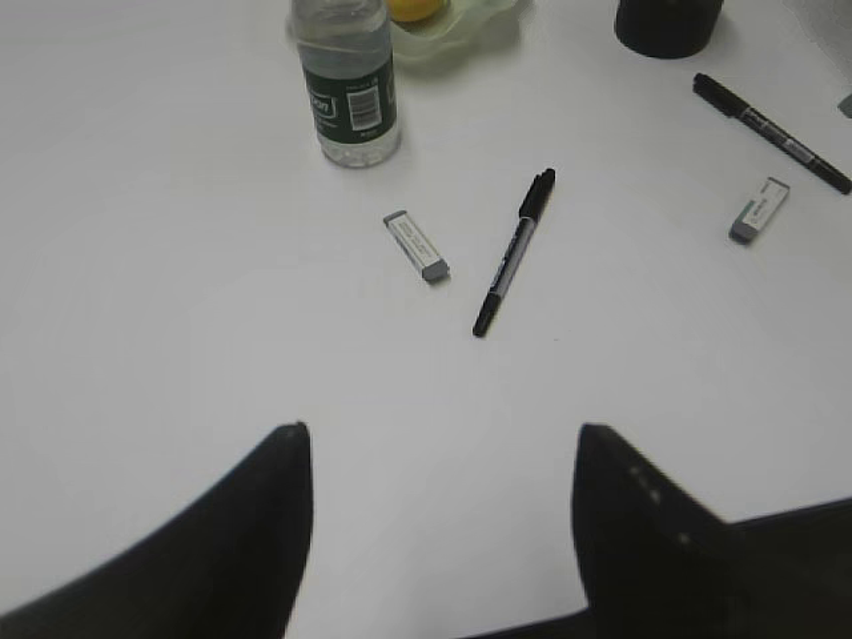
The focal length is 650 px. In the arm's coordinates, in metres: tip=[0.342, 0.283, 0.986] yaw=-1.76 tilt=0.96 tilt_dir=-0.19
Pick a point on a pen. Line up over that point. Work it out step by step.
Pen: at (542, 185)
Going straight down, the gripper lands at: (432, 632)
Offset right in the image ≈ 0.073 m
Offset up in the image ≈ 0.268 m
Image right, in the arm's axes = (cos(yaw), sin(yaw)) = (cos(-1.76), sin(-1.76)) = (-0.188, -0.982)
Image up, in the arm's axes = (-sin(yaw), cos(yaw)) = (0.982, -0.188)
Move = offset right * image right + offset up * image up = 0.073 * (-0.188, -0.982) + 0.268 * (0.982, -0.188) = (0.249, -0.122) m
Target = tip + move = (0.342, 0.283) + (0.249, -0.122) = (0.591, 0.161) m
Length of the move = sqrt(0.249^2 + (-0.122)^2) = 0.277 m
Lined up before the move (within 0.02 m)? 0.277 >= 0.02, so no
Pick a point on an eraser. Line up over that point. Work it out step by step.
Eraser: at (430, 265)
Going straight down, the gripper lands at: (432, 632)
Offset right in the image ≈ -0.003 m
Offset up in the image ≈ 0.200 m
Image right, in the arm's axes = (cos(yaw), sin(yaw)) = (cos(-1.76), sin(-1.76)) = (-0.188, -0.982)
Image up, in the arm's axes = (-sin(yaw), cos(yaw)) = (0.982, -0.188)
Move = offset right * image right + offset up * image up = -0.003 * (-0.188, -0.982) + 0.200 * (0.982, -0.188) = (0.197, -0.035) m
Target = tip + move = (0.342, 0.283) + (0.197, -0.035) = (0.539, 0.248) m
Length of the move = sqrt(0.197^2 + (-0.035)^2) = 0.200 m
Lined up before the move (within 0.02 m)? 0.200 >= 0.02, so no
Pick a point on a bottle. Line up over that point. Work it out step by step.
Bottle: at (341, 33)
Going straight down, the gripper lands at: (432, 632)
Offset right in the image ≈ -0.055 m
Offset up in the image ≈ 0.300 m
Image right, in the arm's axes = (cos(yaw), sin(yaw)) = (cos(-1.76), sin(-1.76)) = (-0.188, -0.982)
Image up, in the arm's axes = (-sin(yaw), cos(yaw)) = (0.982, -0.188)
Move = offset right * image right + offset up * image up = -0.055 * (-0.188, -0.982) + 0.300 * (0.982, -0.188) = (0.305, -0.002) m
Target = tip + move = (0.342, 0.283) + (0.305, -0.002) = (0.647, 0.281) m
Length of the move = sqrt(0.305^2 + (-0.002)^2) = 0.305 m
Lined up before the move (within 0.02 m)? 0.305 >= 0.02, so no
